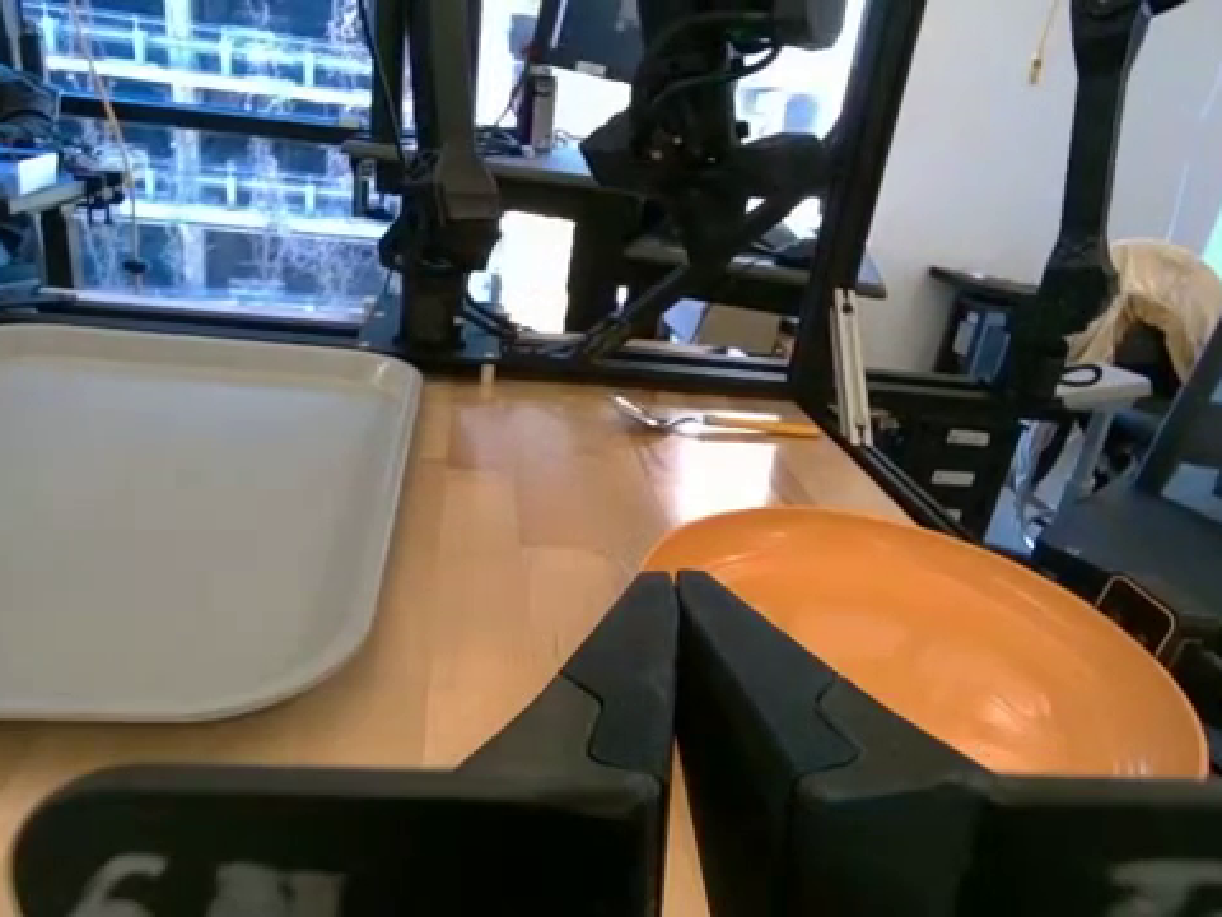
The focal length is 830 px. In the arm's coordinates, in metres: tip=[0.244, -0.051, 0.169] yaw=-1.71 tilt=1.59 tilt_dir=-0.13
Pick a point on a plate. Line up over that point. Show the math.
Plate: pixel (917, 635)
Going straight down, the gripper lands: below the picture
Gap right in the picture ≈ 0.179 m
Gap up in the picture ≈ 0.275 m
Picture right, in the arm's axes = (cos(yaw), sin(yaw)) = (cos(-1.71), sin(-1.71)) = (-0.139, -0.990)
Picture up, in the arm's axes = (-sin(yaw), cos(yaw)) = (0.990, -0.139)
Move = gap right × picture right + gap up × picture up = 0.179 × (-0.139, -0.990) + 0.275 × (0.990, -0.139) = (0.247, -0.215) m
Target = tip + move = (0.244, -0.051) + (0.247, -0.215) = (0.491, -0.266) m
Distance to move = √(0.247² + (-0.215)²) = 0.327 m
Lined up to begin with (within 0.02 m)? 0.327 ≥ 0.02, so no
